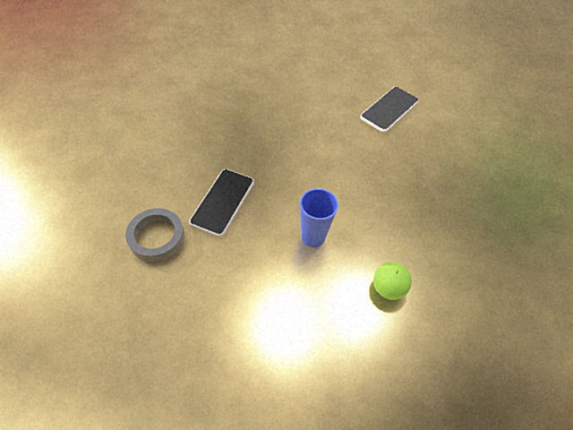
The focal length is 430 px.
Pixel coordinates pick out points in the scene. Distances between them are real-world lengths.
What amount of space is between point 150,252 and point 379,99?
661mm

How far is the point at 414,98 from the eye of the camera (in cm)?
107.3

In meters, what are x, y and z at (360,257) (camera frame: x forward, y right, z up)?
(0.821, 0.142, -0.082)

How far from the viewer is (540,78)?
3.780 ft

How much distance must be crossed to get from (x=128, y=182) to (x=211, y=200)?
0.187 m

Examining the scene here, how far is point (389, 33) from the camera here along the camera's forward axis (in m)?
1.242

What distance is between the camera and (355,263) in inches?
32.00

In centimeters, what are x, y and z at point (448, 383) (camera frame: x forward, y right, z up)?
(69.5, 26.5, -27.5)

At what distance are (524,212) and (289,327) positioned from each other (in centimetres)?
55.5

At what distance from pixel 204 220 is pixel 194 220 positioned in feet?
0.063

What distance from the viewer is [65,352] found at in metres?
0.700

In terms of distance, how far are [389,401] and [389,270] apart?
21.1 cm

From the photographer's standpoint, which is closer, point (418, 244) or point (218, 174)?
point (418, 244)

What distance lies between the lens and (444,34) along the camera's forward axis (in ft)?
4.102

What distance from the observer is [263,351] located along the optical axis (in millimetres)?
713

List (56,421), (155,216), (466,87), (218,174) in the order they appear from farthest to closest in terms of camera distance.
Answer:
(466,87) → (218,174) → (155,216) → (56,421)

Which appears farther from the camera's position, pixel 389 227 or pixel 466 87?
pixel 466 87

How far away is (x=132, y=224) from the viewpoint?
2.672 ft

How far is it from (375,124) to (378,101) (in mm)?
81

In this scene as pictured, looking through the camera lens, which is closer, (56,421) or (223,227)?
(56,421)

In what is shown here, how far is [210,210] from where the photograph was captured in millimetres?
859

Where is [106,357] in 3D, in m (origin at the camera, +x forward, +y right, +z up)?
(0.697, -0.295, -0.233)

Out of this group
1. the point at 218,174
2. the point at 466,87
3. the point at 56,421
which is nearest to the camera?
the point at 56,421
